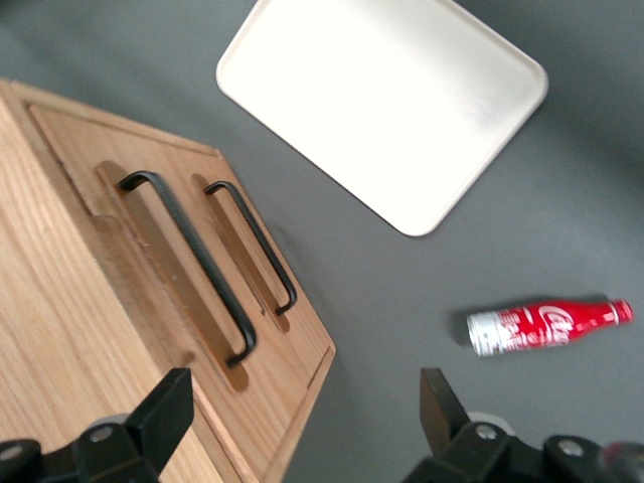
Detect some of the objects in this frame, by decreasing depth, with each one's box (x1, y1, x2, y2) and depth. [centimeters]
white tray: [217, 0, 547, 235]; 52.0 cm
red coca-cola bottle: [468, 300, 633, 356]; 48.3 cm
wooden cabinet: [0, 83, 335, 482]; 27.6 cm

